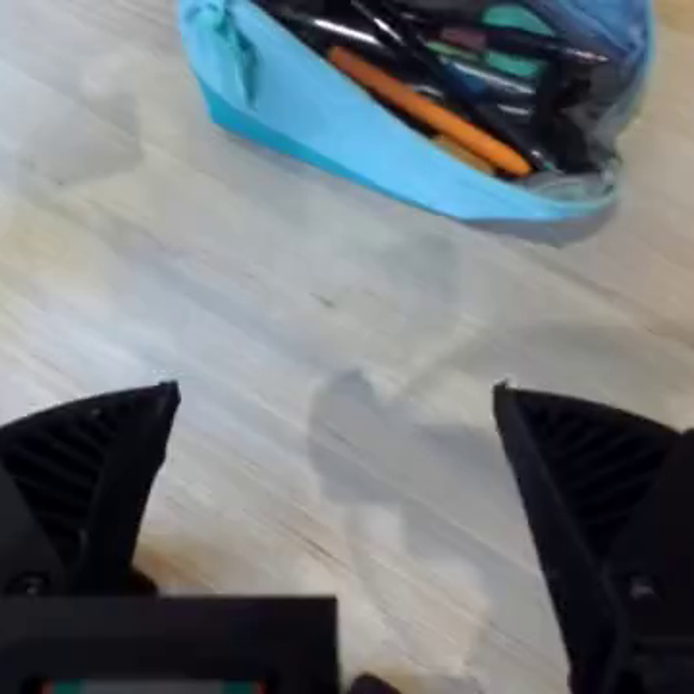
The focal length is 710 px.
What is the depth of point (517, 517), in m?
0.387
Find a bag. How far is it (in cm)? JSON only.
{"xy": [359, 162], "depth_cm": 36.2}
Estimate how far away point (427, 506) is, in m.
0.396
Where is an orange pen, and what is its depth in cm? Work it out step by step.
Position in the image: (434, 116)
Edge pixels: (328, 51), (529, 172)
Size in the image = sqrt((529 - 328)**2 + (172 - 51)**2) = 235 px
Actual size ~ 11.7 cm
Depth = focal length * actual size / size in the image = 710 * 11.7 / 235 = 35.3 cm
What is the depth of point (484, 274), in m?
0.386
